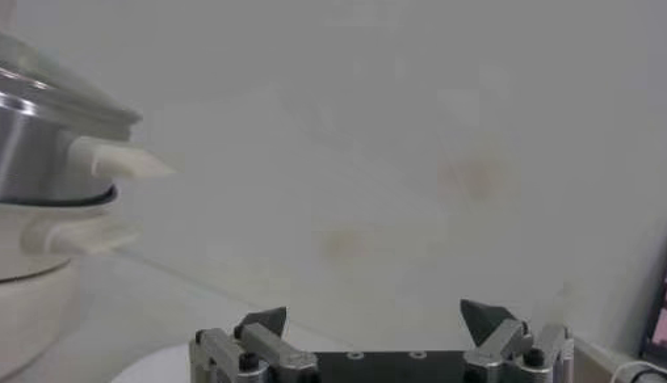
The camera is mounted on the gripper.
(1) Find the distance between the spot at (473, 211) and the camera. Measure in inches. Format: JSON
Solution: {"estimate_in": 26.1}
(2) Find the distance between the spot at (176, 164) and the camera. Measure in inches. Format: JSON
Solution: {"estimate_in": 26.1}
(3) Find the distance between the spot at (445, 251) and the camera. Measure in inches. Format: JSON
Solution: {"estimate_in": 26.2}
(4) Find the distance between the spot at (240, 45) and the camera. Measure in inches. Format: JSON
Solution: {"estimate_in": 26.7}
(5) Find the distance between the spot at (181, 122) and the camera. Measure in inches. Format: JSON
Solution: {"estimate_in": 26.7}
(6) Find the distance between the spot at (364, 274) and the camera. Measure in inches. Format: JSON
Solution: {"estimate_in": 26.2}
